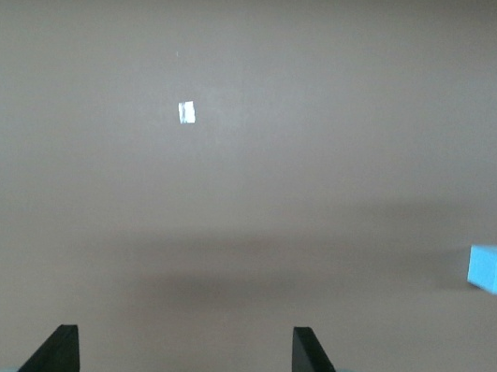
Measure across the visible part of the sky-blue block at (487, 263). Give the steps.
True span ≈ 7.0 cm
Opposite edges: (487, 246), (487, 290)
Apparent span = 290 - 246 = 44 px
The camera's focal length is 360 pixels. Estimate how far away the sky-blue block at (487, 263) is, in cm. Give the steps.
Distance = focal length × true span / apparent span = 360 × 7.0 / 44 = 57.3 cm
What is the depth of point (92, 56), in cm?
57.7
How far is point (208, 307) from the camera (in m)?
0.624
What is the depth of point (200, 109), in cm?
58.3
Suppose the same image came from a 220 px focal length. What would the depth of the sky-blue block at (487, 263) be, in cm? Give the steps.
Distance = focal length × true span / apparent span = 220 × 7.0 / 44 = 35.0 cm
